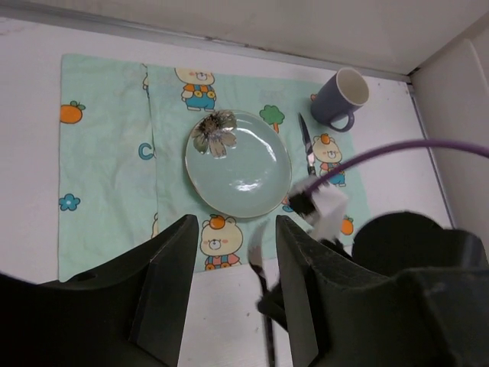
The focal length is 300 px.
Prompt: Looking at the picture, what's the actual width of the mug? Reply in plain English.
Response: A grasp on the mug requires a jaw opening of about 8.2 centimetres.

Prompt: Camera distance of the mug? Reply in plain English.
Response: Along the camera's viewing axis, the mug is 60.3 centimetres out.

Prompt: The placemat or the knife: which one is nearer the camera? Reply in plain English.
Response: From the camera's viewpoint, the closer of the placemat and the knife is the placemat.

